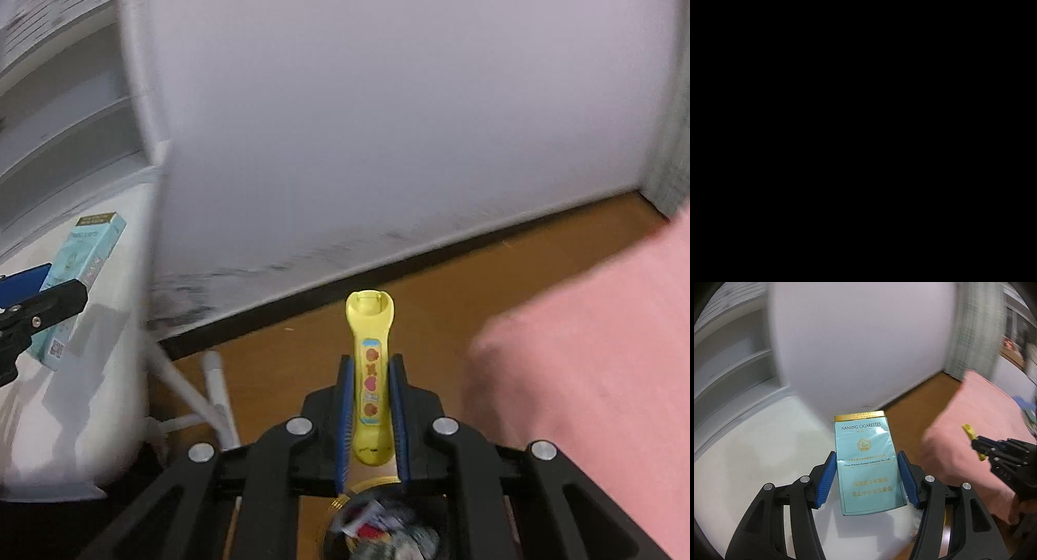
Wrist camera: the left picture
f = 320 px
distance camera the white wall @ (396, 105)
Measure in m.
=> 0.680m.
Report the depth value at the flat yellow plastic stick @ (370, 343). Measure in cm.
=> Looks like 11.5cm.
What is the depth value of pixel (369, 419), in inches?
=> It's roughly 4.0in from the lens.
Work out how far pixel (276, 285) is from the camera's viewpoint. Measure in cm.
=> Approximately 90.8cm.
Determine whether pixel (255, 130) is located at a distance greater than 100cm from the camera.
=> No
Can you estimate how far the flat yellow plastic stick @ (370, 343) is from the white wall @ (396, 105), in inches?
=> Straight line: 28.7in.
